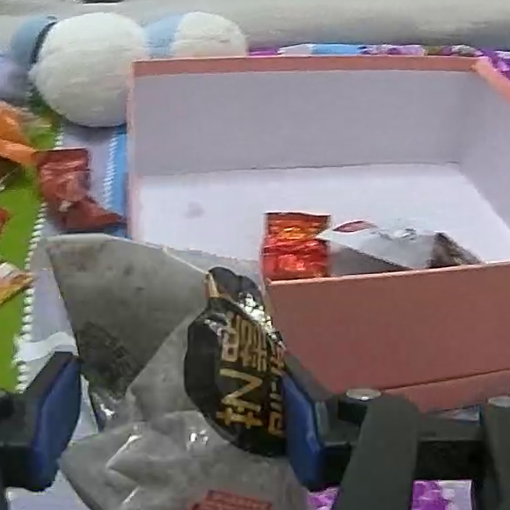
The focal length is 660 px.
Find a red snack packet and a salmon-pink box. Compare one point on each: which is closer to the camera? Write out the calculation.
Red snack packet: at (294, 255), depth ≈ 49.5 cm
Salmon-pink box: at (435, 143), depth ≈ 61.4 cm
Comparison: 49.5 < 61.4
Answer: red snack packet
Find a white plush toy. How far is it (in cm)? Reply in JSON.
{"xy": [79, 61], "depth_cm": 65.6}
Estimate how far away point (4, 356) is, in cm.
42.9
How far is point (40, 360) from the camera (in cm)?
42.8
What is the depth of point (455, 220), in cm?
54.9
